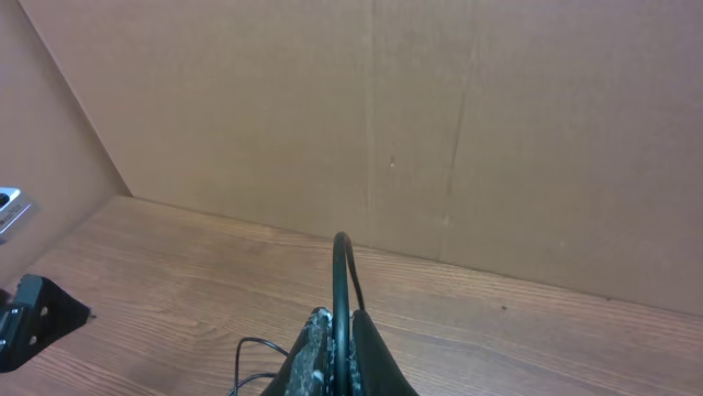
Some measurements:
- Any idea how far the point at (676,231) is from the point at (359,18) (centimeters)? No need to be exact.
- 54 cm.
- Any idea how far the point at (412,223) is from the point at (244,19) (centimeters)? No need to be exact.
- 44 cm.
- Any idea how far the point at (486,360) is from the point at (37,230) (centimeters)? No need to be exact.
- 98 cm.
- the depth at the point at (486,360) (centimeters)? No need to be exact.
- 56 cm.
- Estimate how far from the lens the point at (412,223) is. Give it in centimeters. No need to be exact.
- 67 cm.
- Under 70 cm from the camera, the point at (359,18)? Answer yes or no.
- Yes.
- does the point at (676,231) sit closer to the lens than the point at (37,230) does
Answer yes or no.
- Yes.
